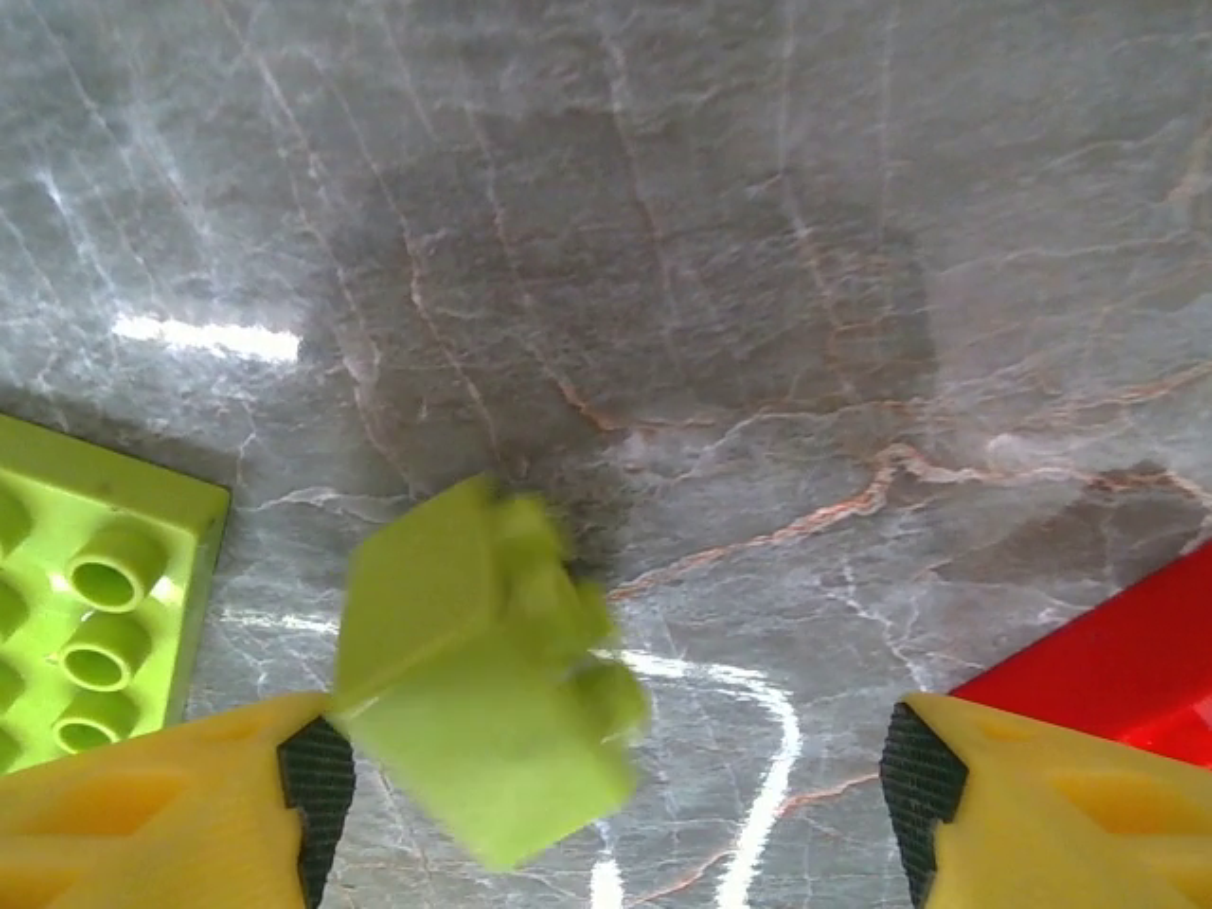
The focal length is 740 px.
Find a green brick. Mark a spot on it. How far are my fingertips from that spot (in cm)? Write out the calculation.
Where the fingertips would meet: at (616, 726), depth ~ 9.3 cm
Green brick: at (474, 686), depth ~ 7.6 cm
Forward = object depth - fingertip depth = 7.6 - 9.3 = -1.7 cm
Right of the fingertips ~ -1.5 cm
Down from the fingertips ~ -1.1 cm
Straight-line distance = sqrt(forward**2 + right**2 + down**2) = sqrt((-1.7)**2 + (-1.5)**2 + (-1.1)**2) = 2.5 cm
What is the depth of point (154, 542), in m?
0.092
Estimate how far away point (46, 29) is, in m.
0.071
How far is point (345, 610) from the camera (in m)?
0.089
